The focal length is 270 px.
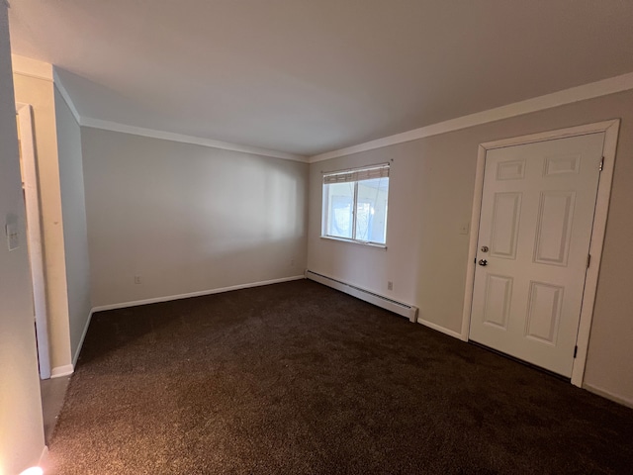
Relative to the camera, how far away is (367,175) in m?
3.99

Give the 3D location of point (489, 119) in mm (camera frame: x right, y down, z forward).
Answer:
(1661, -1138, 2604)

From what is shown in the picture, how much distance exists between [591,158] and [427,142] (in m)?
1.45

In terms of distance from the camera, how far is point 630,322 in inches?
76.2

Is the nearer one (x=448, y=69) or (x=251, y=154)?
(x=448, y=69)

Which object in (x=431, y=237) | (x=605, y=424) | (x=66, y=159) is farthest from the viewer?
(x=431, y=237)

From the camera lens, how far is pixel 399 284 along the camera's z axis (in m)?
3.60

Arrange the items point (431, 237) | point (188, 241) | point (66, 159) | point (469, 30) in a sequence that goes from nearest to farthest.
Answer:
point (469, 30) < point (66, 159) < point (431, 237) < point (188, 241)

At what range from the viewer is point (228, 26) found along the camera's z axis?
1.51 metres

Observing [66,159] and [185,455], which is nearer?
[185,455]

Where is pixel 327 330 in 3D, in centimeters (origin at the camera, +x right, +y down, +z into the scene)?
(13, 105, 308)

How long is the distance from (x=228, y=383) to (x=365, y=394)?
1050mm

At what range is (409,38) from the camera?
1555 millimetres

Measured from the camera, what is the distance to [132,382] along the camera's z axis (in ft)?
6.86

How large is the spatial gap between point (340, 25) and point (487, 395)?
2672mm

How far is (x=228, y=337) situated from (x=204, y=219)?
1957 millimetres

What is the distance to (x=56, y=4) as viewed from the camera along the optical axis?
4.50 ft

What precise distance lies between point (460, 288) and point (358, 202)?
1.95 meters

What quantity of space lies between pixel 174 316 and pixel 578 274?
161 inches

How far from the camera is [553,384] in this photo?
7.22ft

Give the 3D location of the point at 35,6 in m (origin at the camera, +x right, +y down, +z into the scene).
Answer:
(-1.44, -1.18, 1.39)

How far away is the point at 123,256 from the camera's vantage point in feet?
11.5

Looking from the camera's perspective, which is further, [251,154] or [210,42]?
[251,154]
